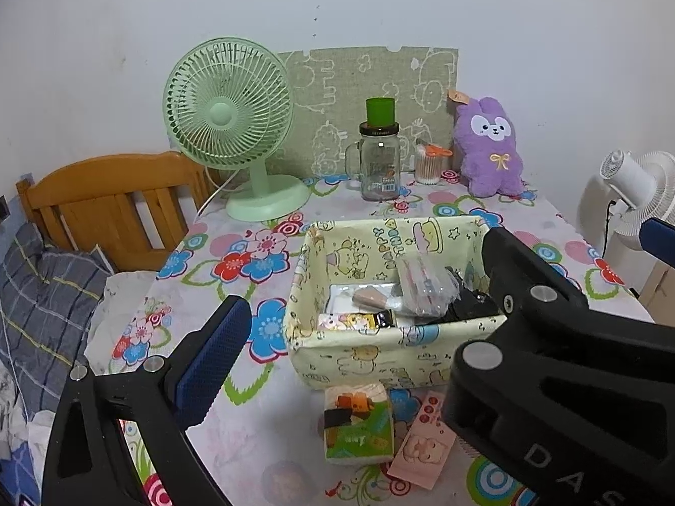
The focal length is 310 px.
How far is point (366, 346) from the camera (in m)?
0.21
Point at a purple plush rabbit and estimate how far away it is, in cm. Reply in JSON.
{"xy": [491, 146], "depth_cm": 58.1}
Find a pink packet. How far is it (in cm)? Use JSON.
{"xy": [424, 446], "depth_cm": 19.8}
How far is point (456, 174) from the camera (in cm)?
70.0
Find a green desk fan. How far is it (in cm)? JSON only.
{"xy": [227, 124], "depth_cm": 40.7}
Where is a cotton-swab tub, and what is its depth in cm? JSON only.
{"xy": [430, 167], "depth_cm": 63.5}
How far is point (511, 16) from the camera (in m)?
0.56
